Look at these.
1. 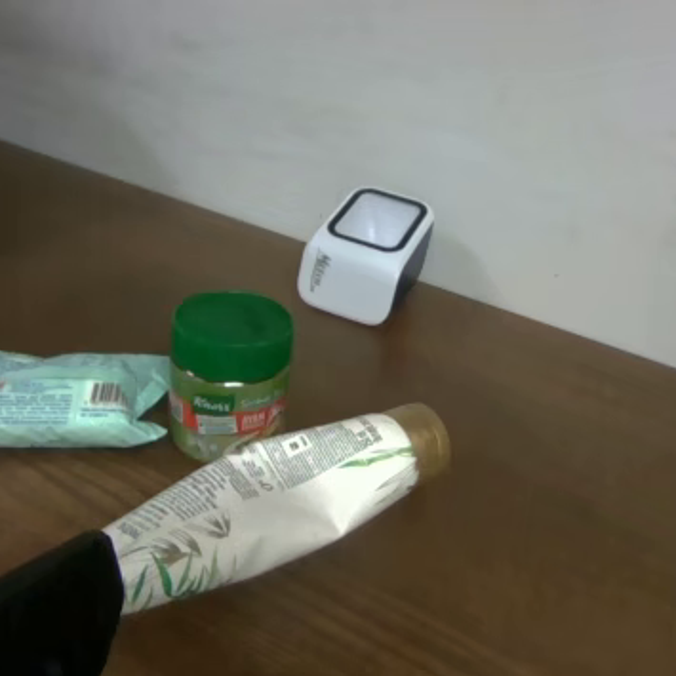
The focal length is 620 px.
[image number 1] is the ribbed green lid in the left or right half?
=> left
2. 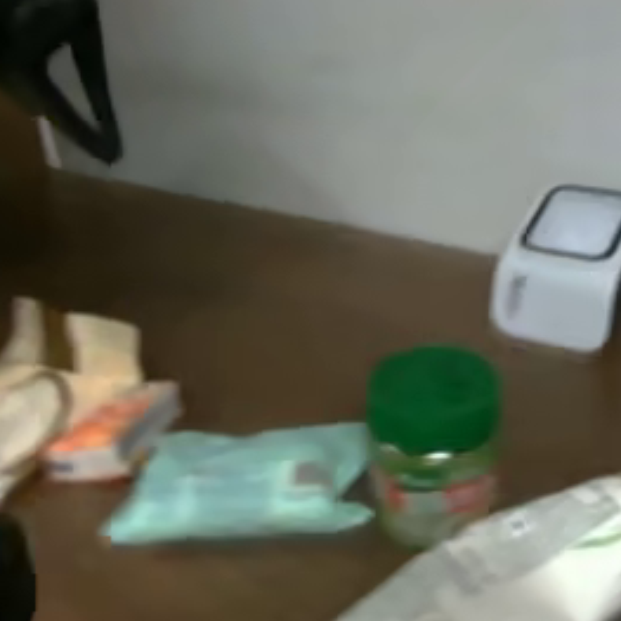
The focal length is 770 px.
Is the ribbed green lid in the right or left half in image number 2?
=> right
